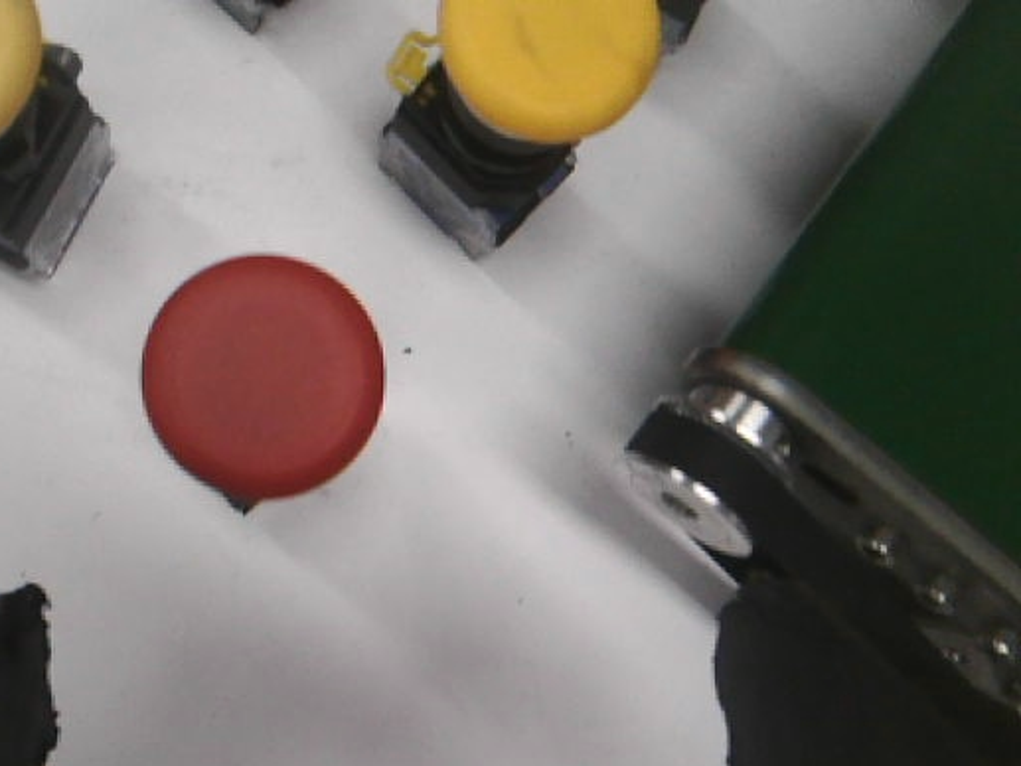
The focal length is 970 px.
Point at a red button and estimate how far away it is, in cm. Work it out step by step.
Location: (263, 360)
Endpoints: (177, 290), (349, 461)
Span in the image = √((349 − 177)² + (461 − 290)²) = 243 px
Physical span ≈ 3.8 cm
Depth = focal length × physical span ÷ span in the image = 970 × 3.8 ÷ 243 = 15.2 cm
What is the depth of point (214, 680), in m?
0.218
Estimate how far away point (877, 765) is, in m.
0.081
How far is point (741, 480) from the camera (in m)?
0.160
